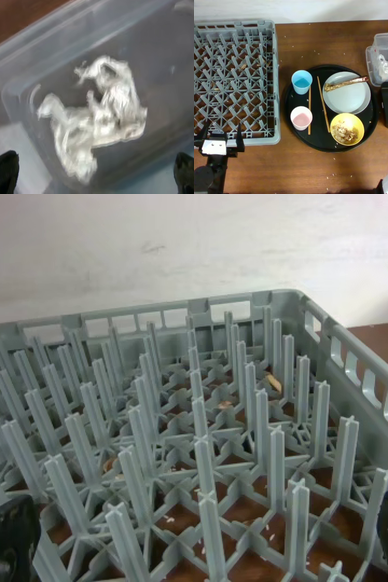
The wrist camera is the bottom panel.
The gripper's remaining advance to be level with the rack pegs at <203, 449> is 14.4 centimeters.
Seen from the wrist camera, the rack pegs at <203, 449> is offset from the fingertips by 0.6 centimeters to the left.
